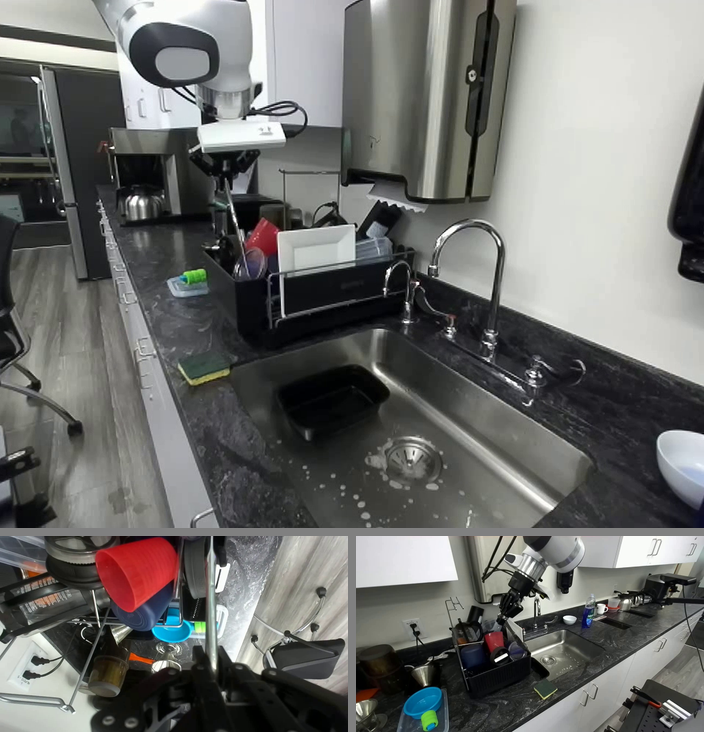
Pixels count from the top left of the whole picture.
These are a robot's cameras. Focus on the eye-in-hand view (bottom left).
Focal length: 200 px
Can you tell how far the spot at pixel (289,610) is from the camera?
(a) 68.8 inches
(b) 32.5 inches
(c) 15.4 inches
a
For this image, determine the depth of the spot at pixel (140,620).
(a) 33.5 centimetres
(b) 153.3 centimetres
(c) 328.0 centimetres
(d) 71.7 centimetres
a
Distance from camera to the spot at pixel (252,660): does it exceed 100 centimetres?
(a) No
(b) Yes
b
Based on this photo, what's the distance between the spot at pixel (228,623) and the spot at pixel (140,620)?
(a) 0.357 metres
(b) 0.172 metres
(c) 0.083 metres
a
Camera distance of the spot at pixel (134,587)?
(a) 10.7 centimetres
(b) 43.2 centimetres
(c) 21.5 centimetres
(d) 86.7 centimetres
c
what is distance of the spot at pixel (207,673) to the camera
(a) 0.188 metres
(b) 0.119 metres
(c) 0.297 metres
b
